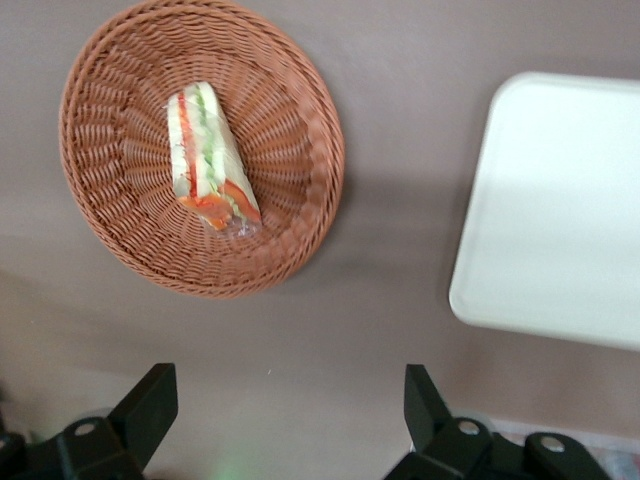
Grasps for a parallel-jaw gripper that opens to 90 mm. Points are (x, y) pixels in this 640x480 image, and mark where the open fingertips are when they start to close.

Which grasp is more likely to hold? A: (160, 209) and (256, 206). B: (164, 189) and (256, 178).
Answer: B

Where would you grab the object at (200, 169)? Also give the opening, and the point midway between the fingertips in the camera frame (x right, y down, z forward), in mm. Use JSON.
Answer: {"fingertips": [[162, 176], [245, 164]], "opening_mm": 77, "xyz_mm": [-103, -64, 333]}

